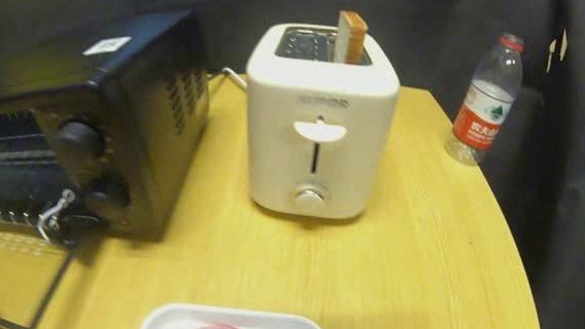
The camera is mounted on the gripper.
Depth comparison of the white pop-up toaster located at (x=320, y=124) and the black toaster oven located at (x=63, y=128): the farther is the white pop-up toaster.
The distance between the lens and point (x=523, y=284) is 28.8 cm.
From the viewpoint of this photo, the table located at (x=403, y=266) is 29.8 cm away.
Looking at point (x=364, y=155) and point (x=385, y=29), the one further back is point (x=385, y=29).
